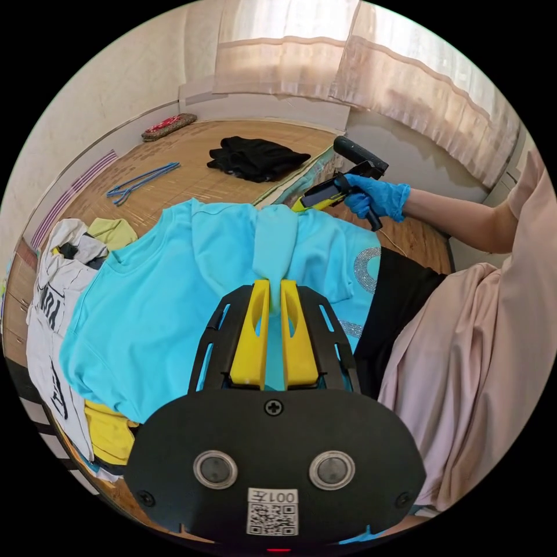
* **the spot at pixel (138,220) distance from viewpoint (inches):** 17.1
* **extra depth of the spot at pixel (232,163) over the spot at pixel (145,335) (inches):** 9.9
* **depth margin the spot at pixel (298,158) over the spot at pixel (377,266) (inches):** 12.2
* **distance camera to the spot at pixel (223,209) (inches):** 15.2
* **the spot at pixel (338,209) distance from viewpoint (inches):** 56.2
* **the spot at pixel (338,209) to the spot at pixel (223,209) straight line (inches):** 53.6
